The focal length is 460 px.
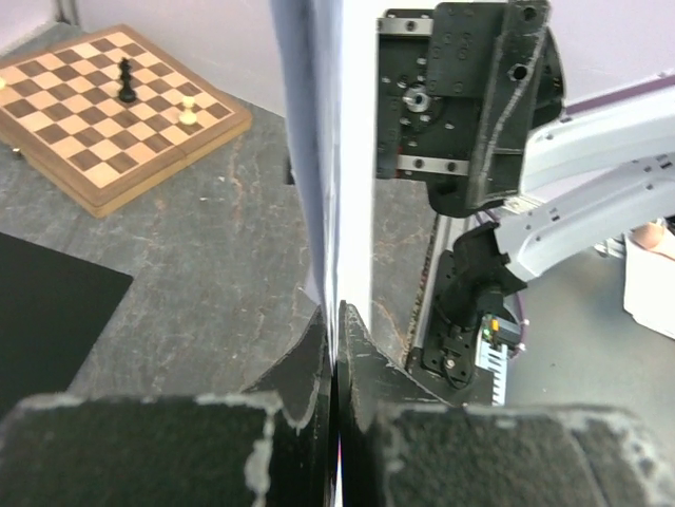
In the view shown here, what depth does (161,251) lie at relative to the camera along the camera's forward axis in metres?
0.567

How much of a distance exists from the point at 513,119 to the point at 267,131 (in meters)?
0.553

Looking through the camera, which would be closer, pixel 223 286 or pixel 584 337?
pixel 223 286

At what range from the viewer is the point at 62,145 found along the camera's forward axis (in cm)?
58.9

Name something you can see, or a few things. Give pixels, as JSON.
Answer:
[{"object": "files", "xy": [335, 158]}]

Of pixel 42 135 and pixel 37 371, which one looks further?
pixel 42 135

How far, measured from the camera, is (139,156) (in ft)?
2.006

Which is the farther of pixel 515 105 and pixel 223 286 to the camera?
pixel 223 286

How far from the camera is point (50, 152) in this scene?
1.893 ft

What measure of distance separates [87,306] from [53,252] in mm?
83

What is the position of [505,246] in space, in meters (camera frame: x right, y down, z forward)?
(0.183, -0.007, 0.495)

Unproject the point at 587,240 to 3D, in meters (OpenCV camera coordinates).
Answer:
(0.253, -0.013, 0.457)

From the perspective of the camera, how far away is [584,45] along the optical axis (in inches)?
23.82

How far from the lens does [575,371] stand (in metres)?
0.629

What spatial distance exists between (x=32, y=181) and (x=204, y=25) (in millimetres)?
362

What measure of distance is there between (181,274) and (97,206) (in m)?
0.131

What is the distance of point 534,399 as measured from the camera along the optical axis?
585mm

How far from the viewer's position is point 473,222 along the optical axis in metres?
0.733
